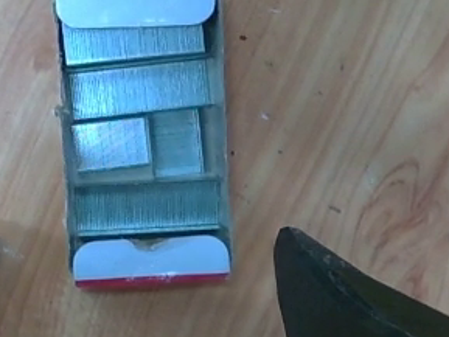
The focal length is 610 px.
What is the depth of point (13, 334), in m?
0.156
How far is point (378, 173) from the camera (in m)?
0.158
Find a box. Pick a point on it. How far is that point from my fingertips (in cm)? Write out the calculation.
Where the fingertips would meet: at (130, 243), depth ≈ 14.9 cm
Box: at (142, 114), depth ≈ 14.9 cm
Forward = object depth - fingertip depth = 14.9 - 14.9 = 0.0 cm
Right of the fingertips ≈ 0.3 cm
Down from the fingertips ≈ -3.2 cm
Distance = √(forward² + right² + down²) = √(0.0² + 0.3² + (-3.2)²) = 3.2 cm
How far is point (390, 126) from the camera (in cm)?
15.7
